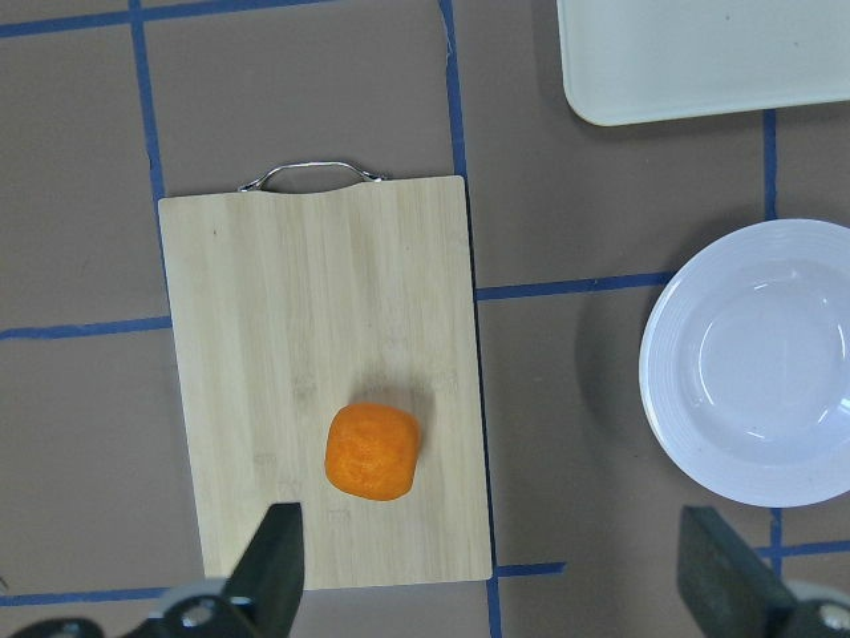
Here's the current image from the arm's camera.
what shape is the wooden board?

roughly rectangular

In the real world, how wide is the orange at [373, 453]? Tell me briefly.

Edge to edge, the orange at [373, 453] spans 6.5cm.

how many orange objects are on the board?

There is one orange object on the board.

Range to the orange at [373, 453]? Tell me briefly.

The camera sees the orange at [373, 453] at a depth of 41.3cm.

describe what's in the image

A top-down view of a gray surface marked with blue tape lines, with an orange object on a light wooden board, a round white dish to the right, part of a white tray at the top, and dark gripper fingers at the bottom.

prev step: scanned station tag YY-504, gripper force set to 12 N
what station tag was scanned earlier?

YY-504

